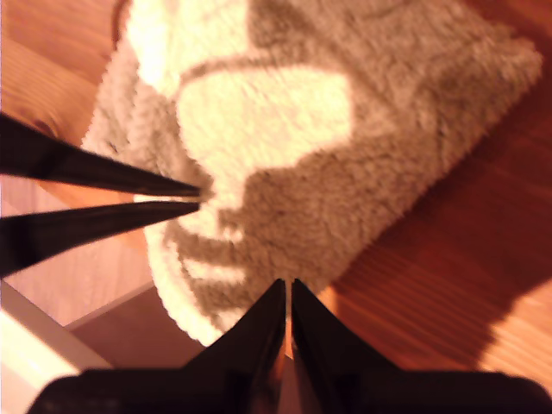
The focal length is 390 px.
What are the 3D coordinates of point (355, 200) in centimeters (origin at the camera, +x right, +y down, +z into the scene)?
(3.0, -0.3, 15.7)

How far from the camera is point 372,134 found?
14.5 cm

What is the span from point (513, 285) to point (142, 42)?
7.15 inches

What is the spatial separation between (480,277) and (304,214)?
0.071 meters

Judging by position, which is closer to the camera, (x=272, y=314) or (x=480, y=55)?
(x=272, y=314)

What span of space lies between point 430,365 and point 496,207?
0.075 metres

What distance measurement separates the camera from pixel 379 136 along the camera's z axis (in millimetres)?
144

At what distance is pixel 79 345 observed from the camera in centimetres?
31.7

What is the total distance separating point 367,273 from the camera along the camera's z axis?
16.9 cm

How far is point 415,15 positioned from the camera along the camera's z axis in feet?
0.420

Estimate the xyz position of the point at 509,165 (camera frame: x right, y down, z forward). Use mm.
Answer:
(76, -14, 132)

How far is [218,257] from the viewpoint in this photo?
190 mm

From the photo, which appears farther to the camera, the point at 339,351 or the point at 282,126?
the point at 282,126

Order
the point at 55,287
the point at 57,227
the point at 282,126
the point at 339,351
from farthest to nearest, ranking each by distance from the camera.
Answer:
1. the point at 55,287
2. the point at 282,126
3. the point at 57,227
4. the point at 339,351

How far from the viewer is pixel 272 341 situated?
95 mm

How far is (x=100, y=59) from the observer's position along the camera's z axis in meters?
0.202

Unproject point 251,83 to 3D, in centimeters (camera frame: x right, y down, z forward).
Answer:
(-1.2, -5.0, 16.0)

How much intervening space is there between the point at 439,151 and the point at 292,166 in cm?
5.7

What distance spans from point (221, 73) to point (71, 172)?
78 mm

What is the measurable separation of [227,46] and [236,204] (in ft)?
0.222

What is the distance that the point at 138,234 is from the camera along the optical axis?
0.233m

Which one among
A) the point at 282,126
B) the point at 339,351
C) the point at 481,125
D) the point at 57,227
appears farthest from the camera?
the point at 282,126

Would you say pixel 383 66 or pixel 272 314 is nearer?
pixel 272 314
